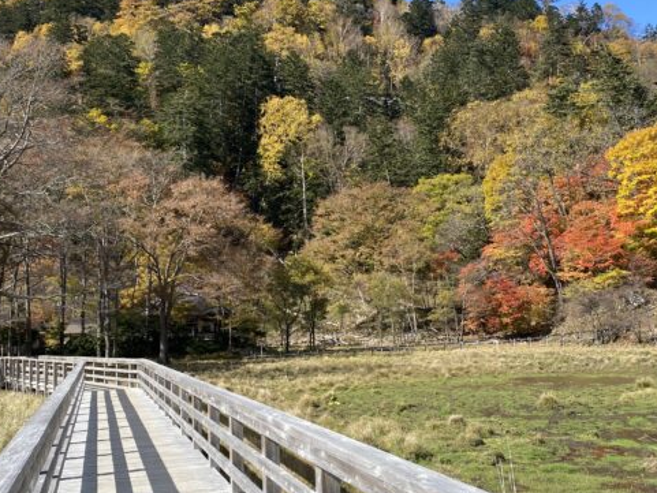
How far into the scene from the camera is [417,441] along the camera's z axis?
1129 cm

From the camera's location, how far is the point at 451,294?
4712 centimetres

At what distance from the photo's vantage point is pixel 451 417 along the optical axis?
46.4 feet

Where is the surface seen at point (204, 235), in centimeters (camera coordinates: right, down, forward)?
(-669, -58, 3391)

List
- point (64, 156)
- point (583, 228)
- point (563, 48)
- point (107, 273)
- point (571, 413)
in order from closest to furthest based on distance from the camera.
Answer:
point (571, 413) → point (64, 156) → point (107, 273) → point (583, 228) → point (563, 48)

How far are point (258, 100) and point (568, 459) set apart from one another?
67692mm

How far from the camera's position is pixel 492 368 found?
28.1m

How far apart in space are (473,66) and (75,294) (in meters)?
53.9

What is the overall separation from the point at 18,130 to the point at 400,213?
37.3 metres

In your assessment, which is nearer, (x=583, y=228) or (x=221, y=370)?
(x=221, y=370)

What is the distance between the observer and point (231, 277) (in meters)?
36.4

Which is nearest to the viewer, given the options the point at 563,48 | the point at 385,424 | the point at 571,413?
the point at 385,424

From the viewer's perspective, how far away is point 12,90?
2353cm

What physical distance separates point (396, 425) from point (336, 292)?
130 feet

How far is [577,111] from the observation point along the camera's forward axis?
5667 cm

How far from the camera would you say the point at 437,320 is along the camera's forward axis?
49.6 metres

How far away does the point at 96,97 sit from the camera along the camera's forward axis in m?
62.4

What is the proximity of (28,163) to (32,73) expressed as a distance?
5.09m

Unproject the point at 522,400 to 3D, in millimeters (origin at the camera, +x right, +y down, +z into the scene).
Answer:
(5351, 4276, 17727)

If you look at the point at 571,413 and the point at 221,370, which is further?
the point at 221,370

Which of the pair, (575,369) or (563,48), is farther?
(563,48)

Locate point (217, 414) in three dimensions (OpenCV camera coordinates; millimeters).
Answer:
(-1303, 1977, 7363)

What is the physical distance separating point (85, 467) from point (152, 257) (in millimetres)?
27102
